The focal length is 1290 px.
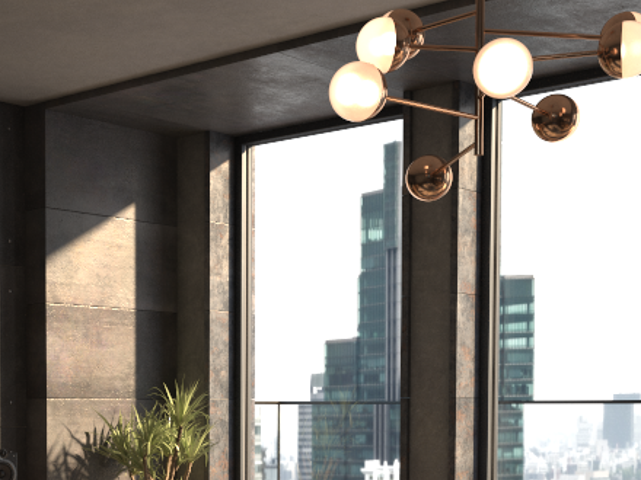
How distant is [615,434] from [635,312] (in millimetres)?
671

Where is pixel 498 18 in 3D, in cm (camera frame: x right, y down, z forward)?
(83, -103, 657)

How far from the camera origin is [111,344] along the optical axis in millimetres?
8418

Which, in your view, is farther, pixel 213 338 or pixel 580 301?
pixel 213 338

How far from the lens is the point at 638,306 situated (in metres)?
7.24

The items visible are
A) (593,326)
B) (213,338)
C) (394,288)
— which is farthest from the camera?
(213,338)

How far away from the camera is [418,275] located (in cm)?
778

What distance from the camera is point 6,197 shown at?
8080mm

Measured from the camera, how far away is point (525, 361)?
299 inches

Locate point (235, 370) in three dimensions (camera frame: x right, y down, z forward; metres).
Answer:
(-0.58, 0.89, 8.87)

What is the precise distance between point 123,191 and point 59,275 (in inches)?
32.5

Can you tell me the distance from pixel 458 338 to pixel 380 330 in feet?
2.59

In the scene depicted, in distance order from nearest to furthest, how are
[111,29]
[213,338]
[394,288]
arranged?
[111,29]
[394,288]
[213,338]

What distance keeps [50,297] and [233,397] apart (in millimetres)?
1552

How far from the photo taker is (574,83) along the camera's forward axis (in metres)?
7.61

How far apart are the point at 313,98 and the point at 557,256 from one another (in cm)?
175

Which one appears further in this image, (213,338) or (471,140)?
(213,338)

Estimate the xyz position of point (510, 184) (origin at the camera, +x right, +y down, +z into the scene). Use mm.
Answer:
(1085, -303, 7798)

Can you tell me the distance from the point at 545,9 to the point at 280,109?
2.29m

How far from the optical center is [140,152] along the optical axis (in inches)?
347

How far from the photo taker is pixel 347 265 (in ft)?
27.7

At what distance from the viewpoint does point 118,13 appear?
6.46 meters

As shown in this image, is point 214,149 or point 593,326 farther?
point 214,149
